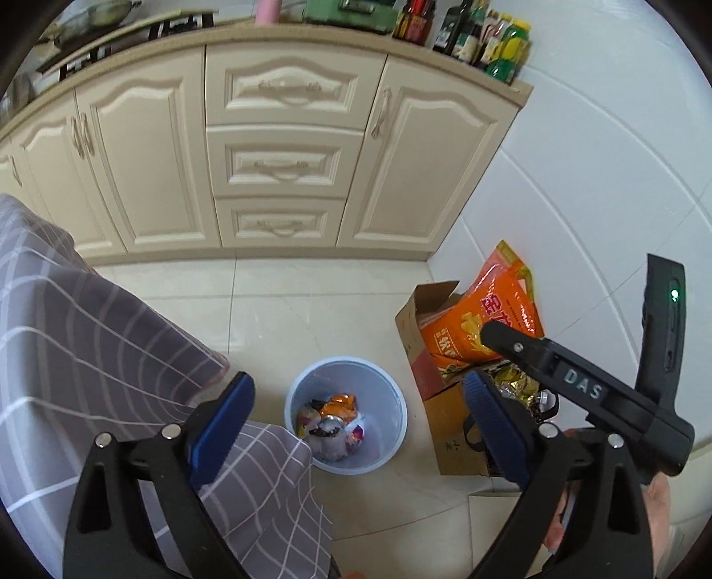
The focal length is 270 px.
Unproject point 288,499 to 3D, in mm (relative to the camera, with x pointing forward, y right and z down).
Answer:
(199, -65, 189)

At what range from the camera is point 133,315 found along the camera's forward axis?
0.555 feet

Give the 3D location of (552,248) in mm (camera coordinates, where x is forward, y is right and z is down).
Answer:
(555, 488, -123)

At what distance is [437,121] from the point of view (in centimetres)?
59.8

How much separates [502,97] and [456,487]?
3.843 ft

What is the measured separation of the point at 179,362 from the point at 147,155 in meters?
0.65

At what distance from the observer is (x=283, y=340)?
836mm

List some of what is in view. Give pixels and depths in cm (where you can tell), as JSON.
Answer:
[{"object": "blue bin", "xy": [346, 411], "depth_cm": 70.1}, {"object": "checked tablecloth", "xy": [90, 355]}]

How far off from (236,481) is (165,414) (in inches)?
4.58

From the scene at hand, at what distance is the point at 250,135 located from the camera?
55.5cm

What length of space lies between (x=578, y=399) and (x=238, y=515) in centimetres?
20.4

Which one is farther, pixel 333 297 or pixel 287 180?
pixel 333 297

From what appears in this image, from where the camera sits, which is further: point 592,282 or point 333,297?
point 333,297

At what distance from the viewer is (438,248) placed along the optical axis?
1.07 metres

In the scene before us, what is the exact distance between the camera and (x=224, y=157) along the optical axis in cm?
58.7

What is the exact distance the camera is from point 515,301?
25.26 inches

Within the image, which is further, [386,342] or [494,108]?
[386,342]

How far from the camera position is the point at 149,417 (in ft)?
0.52
